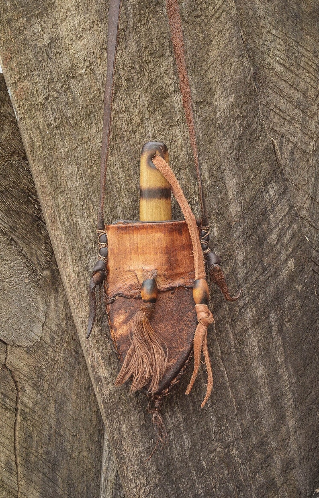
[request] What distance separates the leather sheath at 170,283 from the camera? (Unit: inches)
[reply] 19 in
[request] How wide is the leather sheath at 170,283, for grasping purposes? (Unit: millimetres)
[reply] 64 mm
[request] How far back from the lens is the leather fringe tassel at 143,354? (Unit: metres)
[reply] 0.46 m
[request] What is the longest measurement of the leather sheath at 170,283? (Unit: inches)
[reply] 5 in
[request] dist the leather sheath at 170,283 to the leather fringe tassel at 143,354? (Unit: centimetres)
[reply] 6 cm
